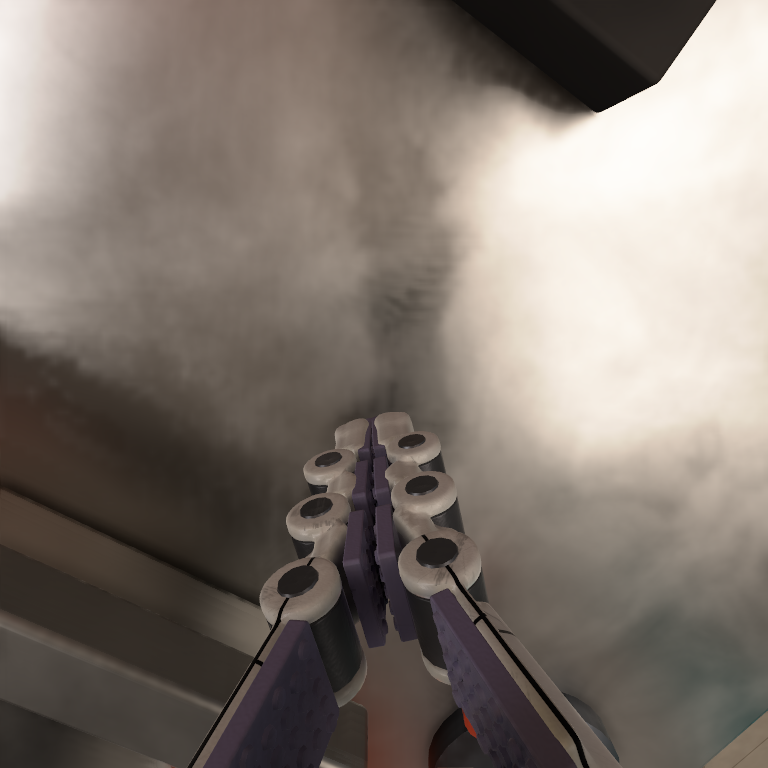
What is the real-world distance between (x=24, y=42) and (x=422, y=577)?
18.6 cm

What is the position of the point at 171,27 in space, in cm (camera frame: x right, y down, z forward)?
(-6.3, -10.6, 14.3)

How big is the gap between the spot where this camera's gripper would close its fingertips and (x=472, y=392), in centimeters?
5.3

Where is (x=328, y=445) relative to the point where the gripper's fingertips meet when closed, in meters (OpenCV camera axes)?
(-0.020, -0.003, 0.039)

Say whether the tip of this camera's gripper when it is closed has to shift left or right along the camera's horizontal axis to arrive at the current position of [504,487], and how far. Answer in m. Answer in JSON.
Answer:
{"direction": "right", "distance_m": 0.050}

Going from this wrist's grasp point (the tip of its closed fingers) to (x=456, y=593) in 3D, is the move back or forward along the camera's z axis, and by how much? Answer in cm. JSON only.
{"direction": "back", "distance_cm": 6.8}

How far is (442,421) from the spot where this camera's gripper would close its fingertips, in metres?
0.045

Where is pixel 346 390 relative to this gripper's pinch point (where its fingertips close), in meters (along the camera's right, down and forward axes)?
(-0.013, -0.024, 0.032)

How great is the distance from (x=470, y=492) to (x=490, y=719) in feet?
0.424

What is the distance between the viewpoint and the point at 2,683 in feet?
0.437

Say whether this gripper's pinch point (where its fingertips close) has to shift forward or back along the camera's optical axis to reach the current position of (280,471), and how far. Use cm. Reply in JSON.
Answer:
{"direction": "forward", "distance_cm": 4.2}

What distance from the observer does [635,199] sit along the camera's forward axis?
160 mm

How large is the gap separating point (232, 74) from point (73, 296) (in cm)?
9.1

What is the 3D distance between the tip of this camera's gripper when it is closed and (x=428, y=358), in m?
0.049

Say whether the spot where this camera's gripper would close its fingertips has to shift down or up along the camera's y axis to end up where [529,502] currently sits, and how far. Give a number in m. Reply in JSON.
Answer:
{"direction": "down", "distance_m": 0.022}

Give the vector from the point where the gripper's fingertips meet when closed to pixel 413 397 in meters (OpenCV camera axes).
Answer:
(0.012, -0.021, 0.033)

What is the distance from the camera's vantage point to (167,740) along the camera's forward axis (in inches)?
5.55

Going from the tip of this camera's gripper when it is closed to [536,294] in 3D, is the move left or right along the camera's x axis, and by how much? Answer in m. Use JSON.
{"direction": "right", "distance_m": 0.055}

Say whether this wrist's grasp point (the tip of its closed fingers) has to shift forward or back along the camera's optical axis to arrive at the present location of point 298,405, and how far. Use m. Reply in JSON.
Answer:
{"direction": "forward", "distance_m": 0.033}

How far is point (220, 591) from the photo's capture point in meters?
0.199
